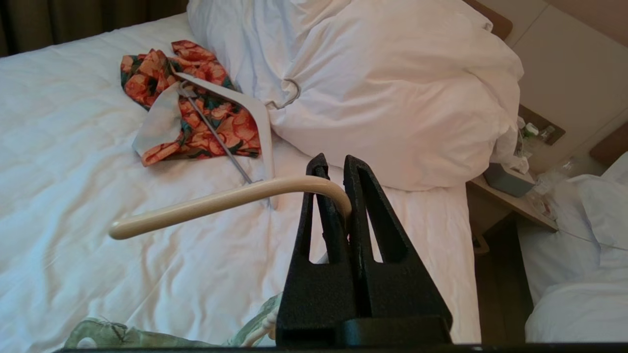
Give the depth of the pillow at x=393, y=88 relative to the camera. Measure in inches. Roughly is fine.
About 29 in
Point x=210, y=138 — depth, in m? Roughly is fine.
About 0.71 m
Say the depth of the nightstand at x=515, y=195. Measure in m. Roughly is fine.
About 1.31 m
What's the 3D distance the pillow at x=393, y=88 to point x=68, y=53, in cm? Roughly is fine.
About 78 cm
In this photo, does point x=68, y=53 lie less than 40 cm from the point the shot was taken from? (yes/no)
No
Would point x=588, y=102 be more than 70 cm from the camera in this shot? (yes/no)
Yes
